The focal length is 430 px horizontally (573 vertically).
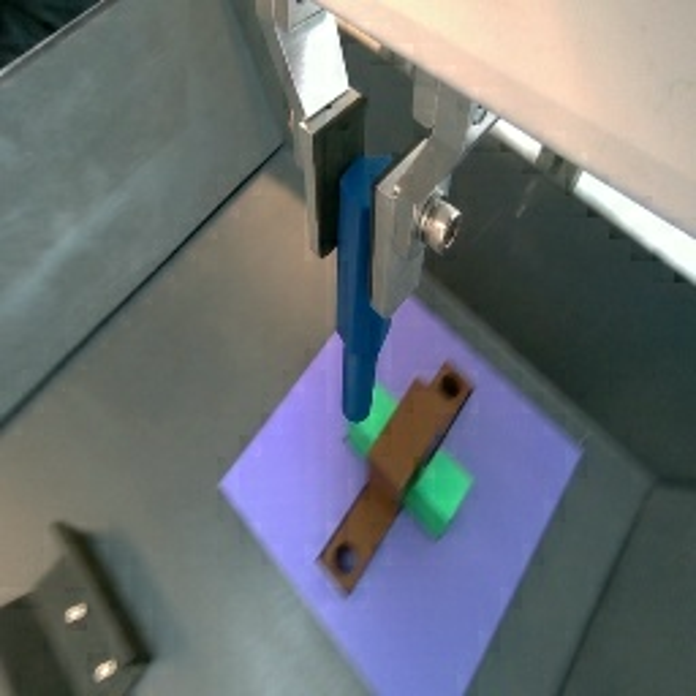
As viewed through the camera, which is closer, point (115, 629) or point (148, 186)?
point (115, 629)

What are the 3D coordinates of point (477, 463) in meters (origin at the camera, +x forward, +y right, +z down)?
(0.375, 0.121, 0.077)

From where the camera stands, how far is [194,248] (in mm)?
538

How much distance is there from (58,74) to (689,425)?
68.7 centimetres

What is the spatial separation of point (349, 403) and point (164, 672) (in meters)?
0.30

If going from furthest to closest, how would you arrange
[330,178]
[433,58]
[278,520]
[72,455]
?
1. [72,455]
2. [278,520]
3. [330,178]
4. [433,58]

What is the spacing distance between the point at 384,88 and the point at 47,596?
49.7 cm

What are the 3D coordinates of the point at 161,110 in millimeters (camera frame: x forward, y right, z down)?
(517, -219, -219)

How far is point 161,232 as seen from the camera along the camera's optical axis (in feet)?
1.72

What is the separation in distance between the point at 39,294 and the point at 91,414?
116 millimetres

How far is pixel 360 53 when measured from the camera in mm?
444

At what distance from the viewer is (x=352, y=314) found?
15.7 centimetres

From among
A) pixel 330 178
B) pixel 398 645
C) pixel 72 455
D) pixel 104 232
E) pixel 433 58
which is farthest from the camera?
pixel 104 232

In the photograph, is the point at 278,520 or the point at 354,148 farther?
the point at 278,520

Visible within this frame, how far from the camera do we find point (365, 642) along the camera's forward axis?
1.076 ft

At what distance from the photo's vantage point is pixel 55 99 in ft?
1.52

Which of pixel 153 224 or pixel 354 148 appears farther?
pixel 153 224

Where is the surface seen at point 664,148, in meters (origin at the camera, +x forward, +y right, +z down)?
(0.054, 0.042, -0.019)

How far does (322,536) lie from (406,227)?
0.28 meters

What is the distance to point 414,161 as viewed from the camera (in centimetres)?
11.4

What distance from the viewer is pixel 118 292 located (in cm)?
50.4

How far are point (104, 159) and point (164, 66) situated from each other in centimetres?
11.4

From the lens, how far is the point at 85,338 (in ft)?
1.62
